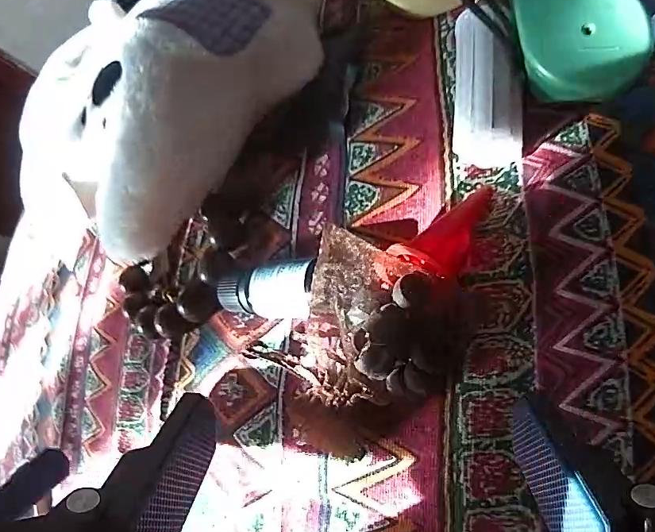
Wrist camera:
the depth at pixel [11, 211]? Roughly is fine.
150cm

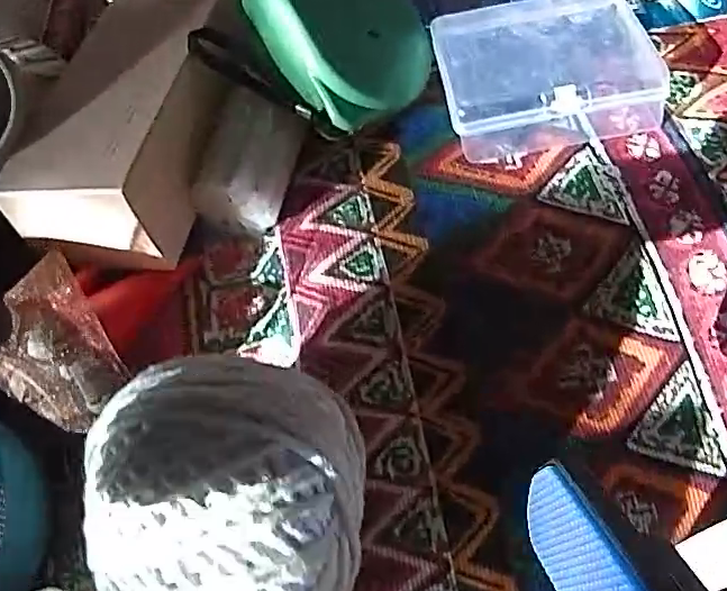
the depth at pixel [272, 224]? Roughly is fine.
21cm

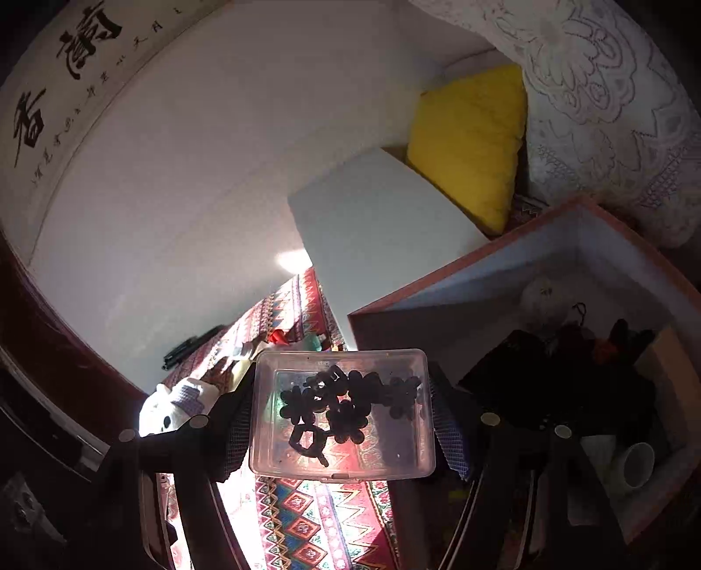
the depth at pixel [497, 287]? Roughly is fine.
29cm

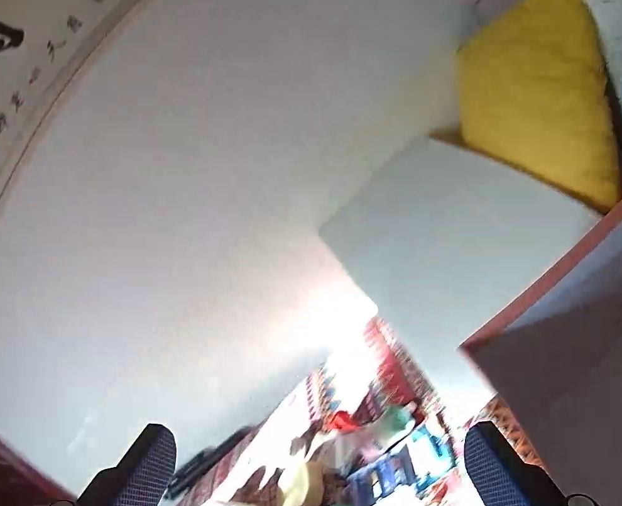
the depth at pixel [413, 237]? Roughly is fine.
58cm

